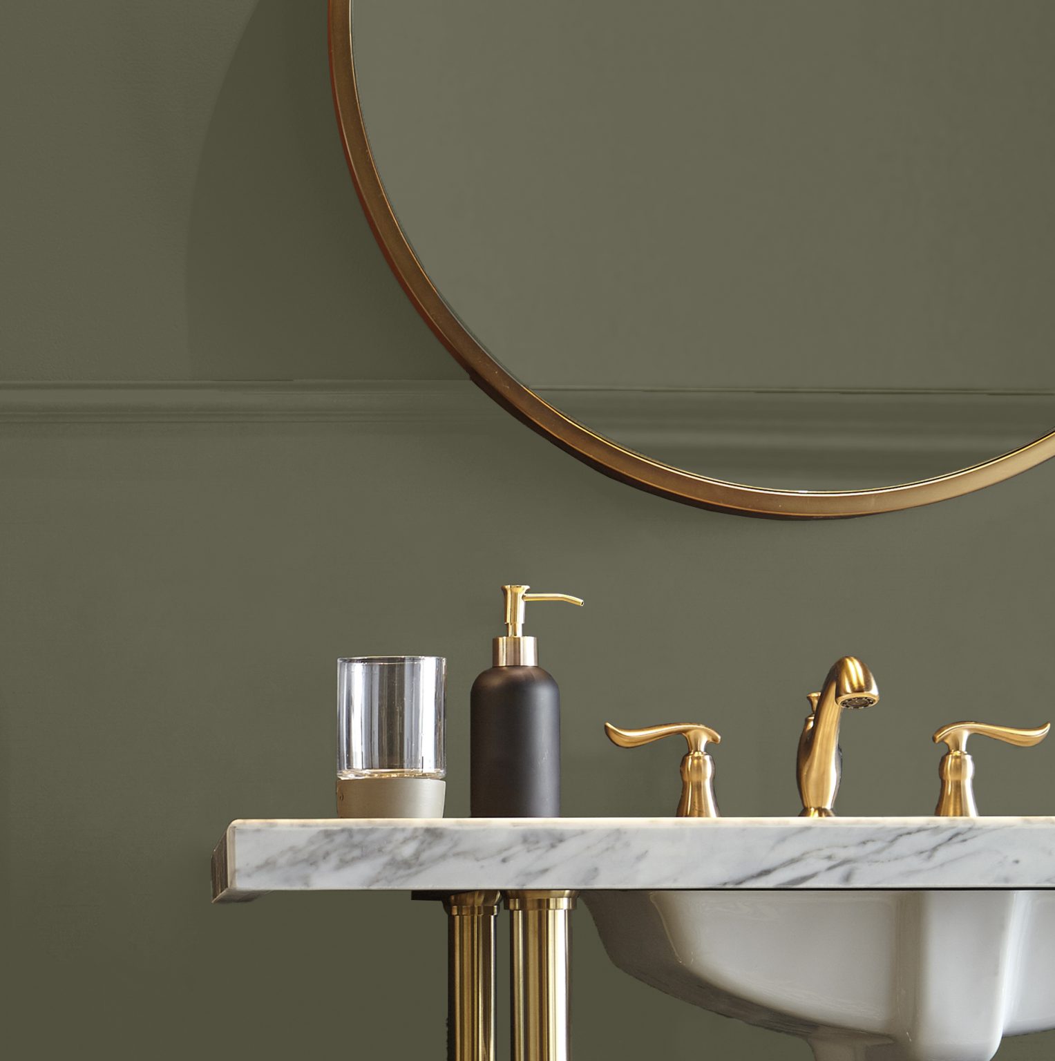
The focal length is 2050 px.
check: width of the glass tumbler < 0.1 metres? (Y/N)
Y.

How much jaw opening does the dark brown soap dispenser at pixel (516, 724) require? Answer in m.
About 0.07 metres.

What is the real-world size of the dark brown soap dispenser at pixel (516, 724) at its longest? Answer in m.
About 0.18 metres.

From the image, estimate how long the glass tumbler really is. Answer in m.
About 0.12 metres.

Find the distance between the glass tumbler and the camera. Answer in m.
About 1.57 metres.

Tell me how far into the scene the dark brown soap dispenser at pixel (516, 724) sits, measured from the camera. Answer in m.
About 1.60 metres.

